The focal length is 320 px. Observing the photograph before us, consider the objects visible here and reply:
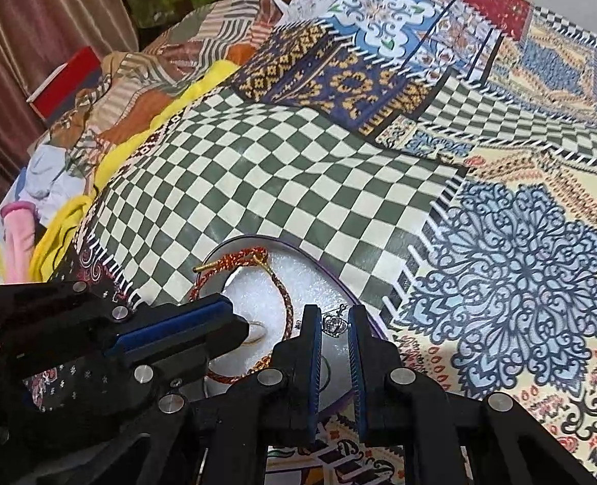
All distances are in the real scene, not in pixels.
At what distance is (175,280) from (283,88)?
21.0 cm

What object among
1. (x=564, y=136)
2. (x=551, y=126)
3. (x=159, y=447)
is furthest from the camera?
(x=551, y=126)

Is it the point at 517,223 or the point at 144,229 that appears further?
the point at 144,229

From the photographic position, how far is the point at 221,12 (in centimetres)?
72.7

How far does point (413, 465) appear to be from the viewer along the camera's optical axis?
51mm

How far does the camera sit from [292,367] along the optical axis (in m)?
0.087

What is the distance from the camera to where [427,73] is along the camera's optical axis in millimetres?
281

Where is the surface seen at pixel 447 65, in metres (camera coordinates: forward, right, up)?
(0.278, 0.159, 0.194)

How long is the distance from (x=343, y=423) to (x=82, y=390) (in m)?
0.119

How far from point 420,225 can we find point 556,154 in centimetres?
14.1

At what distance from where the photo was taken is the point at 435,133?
0.237 m

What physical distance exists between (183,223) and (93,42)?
1.662 meters

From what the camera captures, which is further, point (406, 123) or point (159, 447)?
point (406, 123)

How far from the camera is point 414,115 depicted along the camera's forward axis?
254mm

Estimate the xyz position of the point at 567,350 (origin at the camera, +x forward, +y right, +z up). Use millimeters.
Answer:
(108, 132, -56)

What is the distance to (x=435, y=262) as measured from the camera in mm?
156

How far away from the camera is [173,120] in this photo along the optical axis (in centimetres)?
32.4

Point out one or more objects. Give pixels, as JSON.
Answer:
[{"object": "small silver crown-shaped ring", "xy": [335, 323]}]
